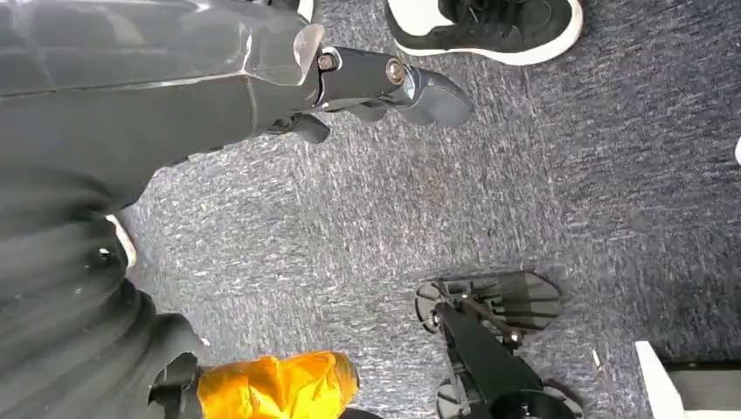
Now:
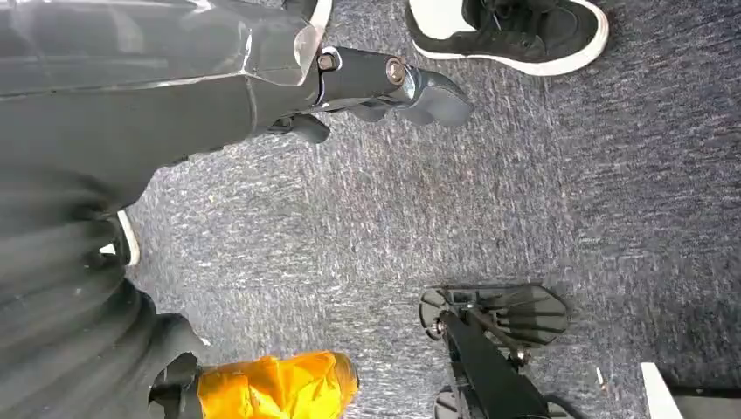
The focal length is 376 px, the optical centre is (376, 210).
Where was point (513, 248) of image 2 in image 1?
[504, 236]
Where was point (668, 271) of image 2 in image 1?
[655, 249]
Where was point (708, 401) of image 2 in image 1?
[702, 375]
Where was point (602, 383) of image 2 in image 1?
[599, 365]
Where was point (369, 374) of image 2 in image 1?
[369, 372]
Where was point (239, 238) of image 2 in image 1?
[233, 245]
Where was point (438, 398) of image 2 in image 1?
[439, 392]
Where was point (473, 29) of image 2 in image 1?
[451, 23]
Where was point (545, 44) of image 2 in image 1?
[522, 34]
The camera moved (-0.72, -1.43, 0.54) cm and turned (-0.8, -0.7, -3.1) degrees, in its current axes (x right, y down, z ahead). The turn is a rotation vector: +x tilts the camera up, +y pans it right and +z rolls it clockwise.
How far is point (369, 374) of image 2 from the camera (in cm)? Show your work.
Match in image 1: (369, 372)
Lens distortion: small
Without the rotation = (369, 372) rotated by (0.8, 0.7, 3.1) degrees = (365, 365)
Disparity in y = 365 - 374 = -9 px, too small to triangulate
Estimated depth ~ 74.4 cm
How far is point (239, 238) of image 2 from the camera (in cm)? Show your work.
Match in image 1: (233, 245)
Lens distortion: small
Without the rotation = (233, 245) rotated by (0.8, 0.7, 3.1) degrees = (237, 232)
Disparity in y = 232 - 238 = -6 px, too small to triangulate
Estimated depth ~ 88.8 cm
